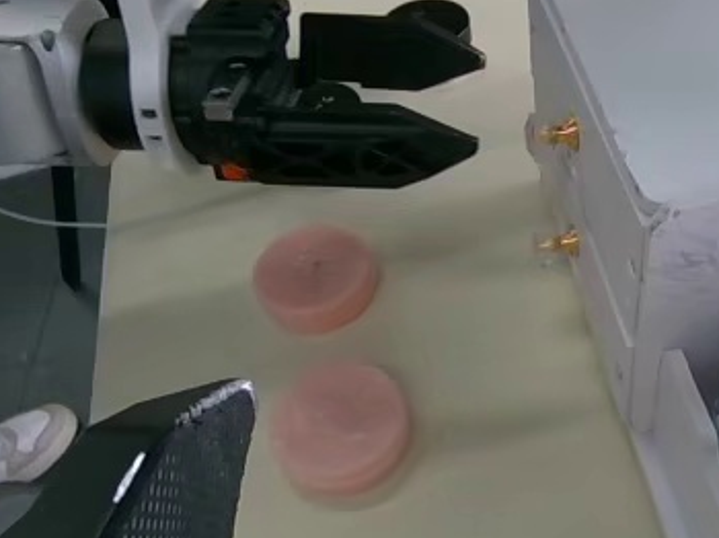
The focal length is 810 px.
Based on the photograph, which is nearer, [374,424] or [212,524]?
[212,524]

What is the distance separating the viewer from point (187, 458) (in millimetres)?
78

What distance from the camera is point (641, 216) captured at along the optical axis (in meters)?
0.215

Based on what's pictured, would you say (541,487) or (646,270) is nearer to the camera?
(646,270)

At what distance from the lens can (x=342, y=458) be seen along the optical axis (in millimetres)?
303

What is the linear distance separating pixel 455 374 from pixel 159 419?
260 millimetres

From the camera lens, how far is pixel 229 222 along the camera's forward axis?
419 millimetres

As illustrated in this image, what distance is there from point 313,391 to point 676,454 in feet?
0.484

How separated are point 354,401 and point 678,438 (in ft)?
0.428

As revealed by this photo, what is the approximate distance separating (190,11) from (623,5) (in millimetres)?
152

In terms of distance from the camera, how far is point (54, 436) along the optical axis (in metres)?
1.220

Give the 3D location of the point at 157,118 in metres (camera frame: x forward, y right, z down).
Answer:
(0.290, -0.068, -0.051)

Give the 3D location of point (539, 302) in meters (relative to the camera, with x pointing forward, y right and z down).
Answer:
(0.346, 0.079, 0.015)

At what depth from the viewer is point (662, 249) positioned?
8.43 inches

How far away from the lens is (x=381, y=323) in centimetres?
35.5

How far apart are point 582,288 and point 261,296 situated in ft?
0.460

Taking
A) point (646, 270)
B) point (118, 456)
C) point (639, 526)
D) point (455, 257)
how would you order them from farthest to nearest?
point (455, 257), point (639, 526), point (646, 270), point (118, 456)

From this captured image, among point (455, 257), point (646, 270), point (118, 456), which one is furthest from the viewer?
point (455, 257)

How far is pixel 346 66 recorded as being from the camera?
1.127 ft

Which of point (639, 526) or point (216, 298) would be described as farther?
point (216, 298)

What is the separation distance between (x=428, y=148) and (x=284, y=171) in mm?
53

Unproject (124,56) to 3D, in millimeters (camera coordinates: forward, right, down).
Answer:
(296, -81, -73)

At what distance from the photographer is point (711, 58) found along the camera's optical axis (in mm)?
247
